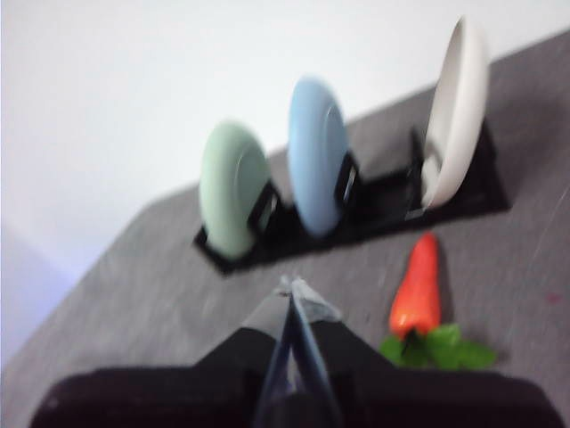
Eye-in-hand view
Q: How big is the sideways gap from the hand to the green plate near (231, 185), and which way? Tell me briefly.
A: 71 millimetres left or so.
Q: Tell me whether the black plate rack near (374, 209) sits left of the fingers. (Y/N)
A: N
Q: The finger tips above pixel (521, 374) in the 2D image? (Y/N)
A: Y.
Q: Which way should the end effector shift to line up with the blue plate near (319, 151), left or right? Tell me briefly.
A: Right, no doubt.
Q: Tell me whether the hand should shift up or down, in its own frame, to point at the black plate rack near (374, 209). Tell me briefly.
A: It's down in the gripper's frame.
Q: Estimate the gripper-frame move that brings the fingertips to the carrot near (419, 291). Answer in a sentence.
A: The gripper should go 112 millimetres right, 120 millimetres down and 189 millimetres forward.
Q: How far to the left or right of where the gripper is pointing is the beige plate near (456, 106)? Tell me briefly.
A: Around 142 millimetres right.
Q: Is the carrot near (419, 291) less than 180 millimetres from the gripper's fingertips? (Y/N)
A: N
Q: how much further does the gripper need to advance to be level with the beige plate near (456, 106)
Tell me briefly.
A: 241 millimetres forward.
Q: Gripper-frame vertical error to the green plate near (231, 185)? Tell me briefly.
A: Shift 69 millimetres down.
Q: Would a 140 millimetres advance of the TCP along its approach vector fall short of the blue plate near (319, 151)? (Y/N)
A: Y
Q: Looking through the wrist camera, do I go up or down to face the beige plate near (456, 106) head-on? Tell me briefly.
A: Go up to aim at the beige plate near (456, 106).
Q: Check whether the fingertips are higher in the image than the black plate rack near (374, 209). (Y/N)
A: N.
